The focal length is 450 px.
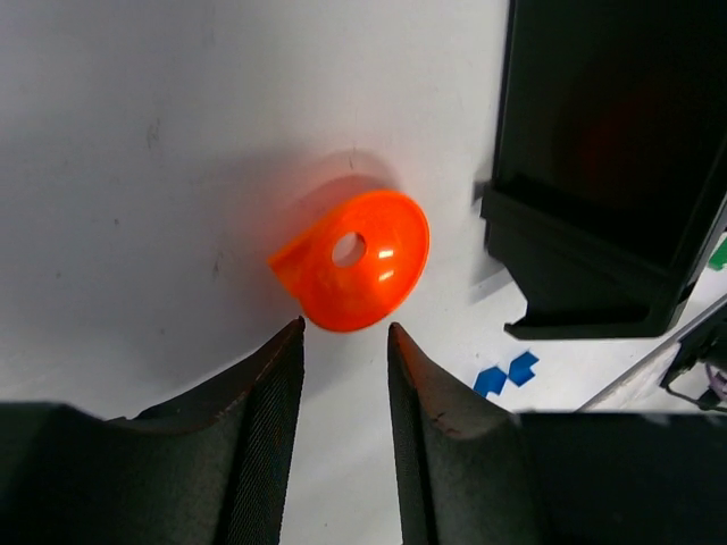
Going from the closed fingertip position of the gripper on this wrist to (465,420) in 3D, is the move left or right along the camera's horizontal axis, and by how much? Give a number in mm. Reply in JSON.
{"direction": "right", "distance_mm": 23}

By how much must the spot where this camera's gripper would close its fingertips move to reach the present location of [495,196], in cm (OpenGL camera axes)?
(5.5, 4.7, -1.5)

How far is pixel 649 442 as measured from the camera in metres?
0.033

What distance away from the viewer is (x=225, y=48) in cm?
10.1

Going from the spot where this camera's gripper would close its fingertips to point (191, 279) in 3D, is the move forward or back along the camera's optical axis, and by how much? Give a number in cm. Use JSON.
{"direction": "back", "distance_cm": 2.5}

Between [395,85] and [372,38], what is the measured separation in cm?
1.6

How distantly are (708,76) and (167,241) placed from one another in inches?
5.32

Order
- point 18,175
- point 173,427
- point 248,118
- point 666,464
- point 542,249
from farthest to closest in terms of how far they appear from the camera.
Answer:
point 542,249
point 248,118
point 18,175
point 173,427
point 666,464

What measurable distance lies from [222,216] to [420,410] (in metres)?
0.076

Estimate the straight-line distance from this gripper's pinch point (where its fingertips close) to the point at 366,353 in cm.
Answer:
4.1

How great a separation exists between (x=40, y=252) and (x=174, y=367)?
0.051m

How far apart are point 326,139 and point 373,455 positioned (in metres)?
0.171

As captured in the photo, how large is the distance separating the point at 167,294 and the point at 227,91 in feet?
0.185

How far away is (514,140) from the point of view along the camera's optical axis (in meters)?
0.156

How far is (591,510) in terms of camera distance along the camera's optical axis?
3.0 centimetres

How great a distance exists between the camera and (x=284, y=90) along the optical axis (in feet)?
0.372

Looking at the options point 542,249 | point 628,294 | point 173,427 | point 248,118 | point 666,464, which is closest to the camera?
point 666,464

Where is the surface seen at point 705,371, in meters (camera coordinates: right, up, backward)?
(0.533, -0.150, -0.681)

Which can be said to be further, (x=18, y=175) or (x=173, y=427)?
(x=18, y=175)

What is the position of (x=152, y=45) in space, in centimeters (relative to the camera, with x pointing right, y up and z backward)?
(-4.4, 4.9, -9.3)

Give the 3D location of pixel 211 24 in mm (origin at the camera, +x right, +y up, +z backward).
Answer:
(-33, 55, -97)

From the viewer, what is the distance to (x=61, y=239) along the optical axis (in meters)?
0.101

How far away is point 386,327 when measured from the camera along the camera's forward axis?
18.6cm

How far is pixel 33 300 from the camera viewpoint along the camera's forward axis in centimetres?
10.4

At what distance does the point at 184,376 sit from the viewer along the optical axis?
139mm

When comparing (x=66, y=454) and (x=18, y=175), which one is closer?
(x=66, y=454)

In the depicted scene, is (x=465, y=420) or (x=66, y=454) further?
(x=465, y=420)
